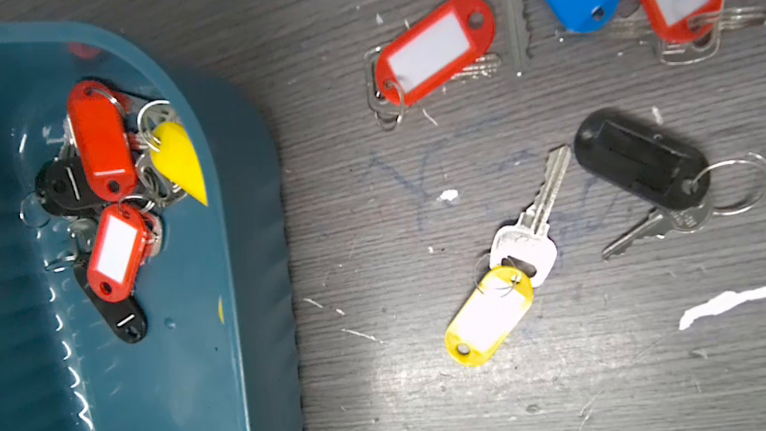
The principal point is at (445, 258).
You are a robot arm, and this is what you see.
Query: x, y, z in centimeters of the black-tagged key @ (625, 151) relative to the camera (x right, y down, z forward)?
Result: (7.1, -3.8, 18.9)
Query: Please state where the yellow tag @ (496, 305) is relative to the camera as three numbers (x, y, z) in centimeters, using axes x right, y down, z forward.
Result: (2.7, 1.7, 21.5)
